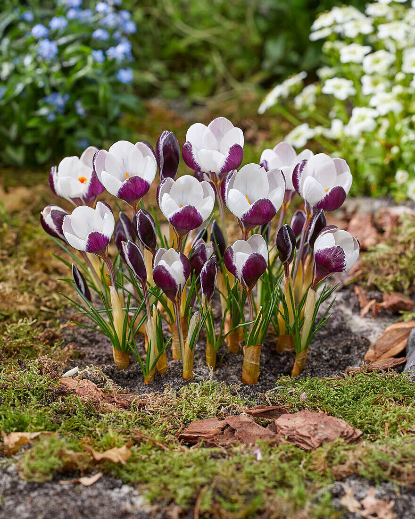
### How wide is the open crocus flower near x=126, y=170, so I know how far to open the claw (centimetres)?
3.8 cm

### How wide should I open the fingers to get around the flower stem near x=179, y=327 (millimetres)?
3 mm

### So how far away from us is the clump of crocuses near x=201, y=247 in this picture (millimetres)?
450 mm

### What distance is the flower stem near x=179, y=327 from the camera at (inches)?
18.1 in

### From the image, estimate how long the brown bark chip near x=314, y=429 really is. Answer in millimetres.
50 mm

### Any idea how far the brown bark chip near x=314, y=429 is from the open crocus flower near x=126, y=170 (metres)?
0.197 m

